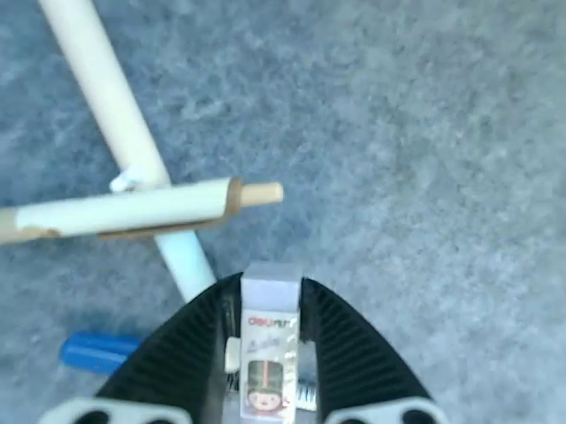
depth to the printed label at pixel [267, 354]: 4.6 in
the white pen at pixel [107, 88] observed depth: 4.3 in
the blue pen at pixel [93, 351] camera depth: 5.4 in
